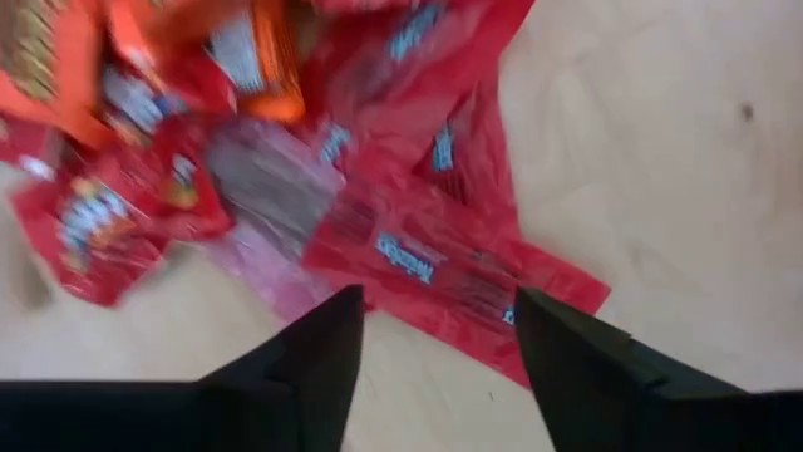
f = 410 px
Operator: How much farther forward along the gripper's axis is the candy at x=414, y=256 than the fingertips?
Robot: Projected onto the approach axis, the distance from the fingertips to the candy at x=414, y=256 comes to 48mm.
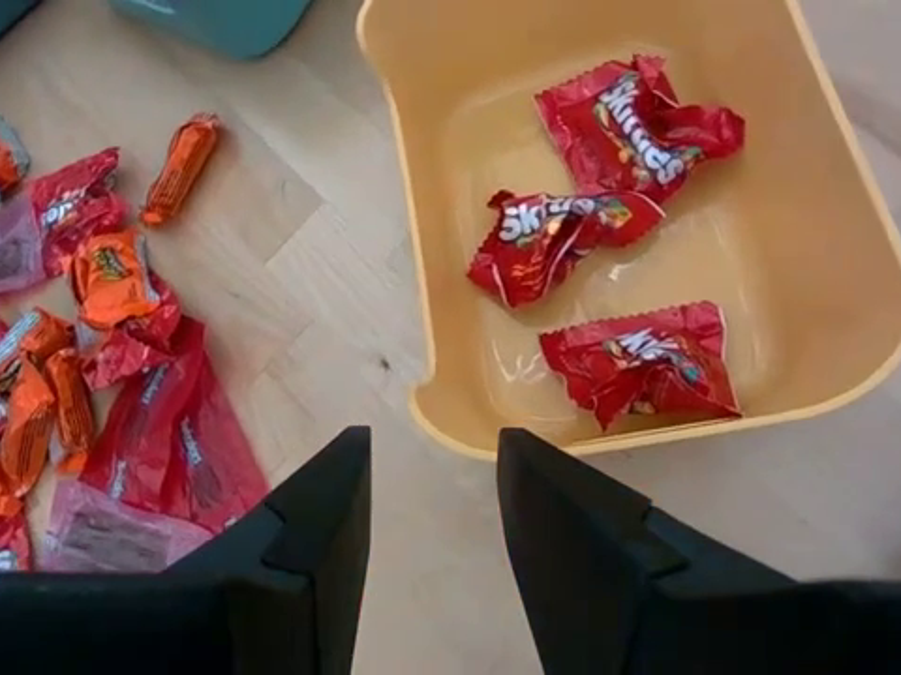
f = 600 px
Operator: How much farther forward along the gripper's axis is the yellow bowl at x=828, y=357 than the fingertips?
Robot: Projected onto the approach axis, the distance from the fingertips to the yellow bowl at x=828, y=357 comes to 83mm.
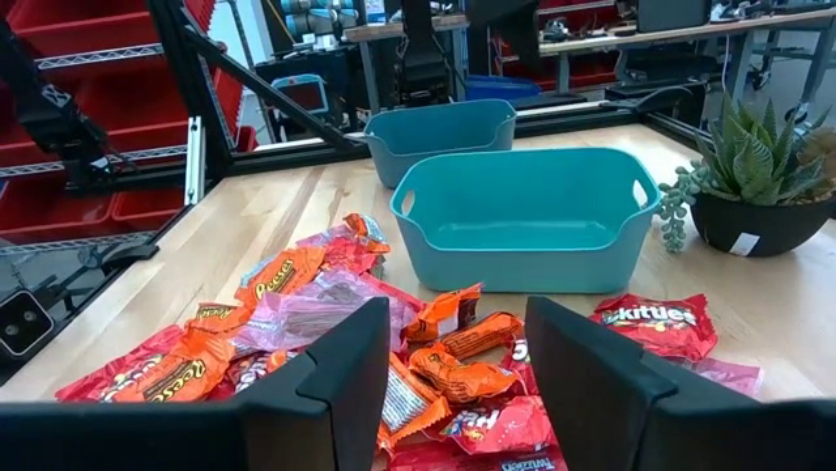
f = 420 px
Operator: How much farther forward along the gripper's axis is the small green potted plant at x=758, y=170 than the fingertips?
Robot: Projected onto the approach axis, the distance from the fingertips to the small green potted plant at x=758, y=170 comes to 208mm.
